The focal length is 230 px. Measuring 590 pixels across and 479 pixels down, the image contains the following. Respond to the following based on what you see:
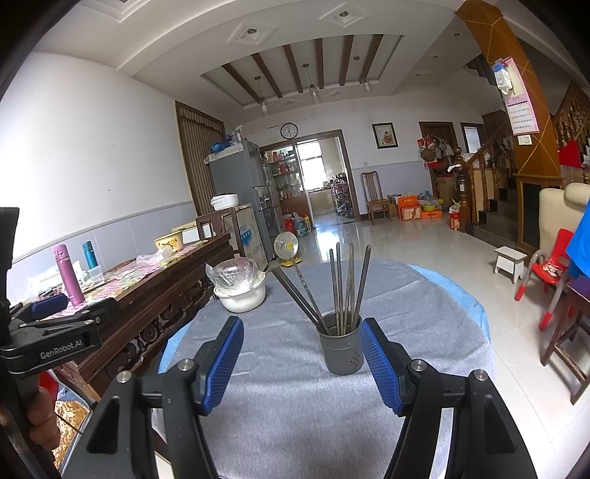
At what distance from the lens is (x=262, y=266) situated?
279.1 cm

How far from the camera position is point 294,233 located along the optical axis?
172.86 inches

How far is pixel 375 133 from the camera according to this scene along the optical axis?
3.982m

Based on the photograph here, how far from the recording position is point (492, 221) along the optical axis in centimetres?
207.2

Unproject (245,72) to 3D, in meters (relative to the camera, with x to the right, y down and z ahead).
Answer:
(-0.722, -2.558, 2.237)

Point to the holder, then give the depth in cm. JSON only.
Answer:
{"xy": [341, 348], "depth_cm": 35.2}

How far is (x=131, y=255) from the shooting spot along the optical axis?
1457mm

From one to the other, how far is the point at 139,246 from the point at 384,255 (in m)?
2.527

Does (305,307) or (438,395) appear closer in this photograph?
(438,395)

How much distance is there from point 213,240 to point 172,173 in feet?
5.650

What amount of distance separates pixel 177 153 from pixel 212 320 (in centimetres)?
240.6

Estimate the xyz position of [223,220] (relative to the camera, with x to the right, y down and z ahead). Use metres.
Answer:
(-0.619, -0.322, 1.773)

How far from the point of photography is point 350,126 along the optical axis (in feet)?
13.137

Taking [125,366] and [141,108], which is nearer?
[125,366]

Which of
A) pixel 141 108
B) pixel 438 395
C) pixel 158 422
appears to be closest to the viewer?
pixel 438 395

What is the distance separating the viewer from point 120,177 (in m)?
1.361

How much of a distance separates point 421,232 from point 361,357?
3.208 m

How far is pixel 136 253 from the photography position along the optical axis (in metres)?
1.512
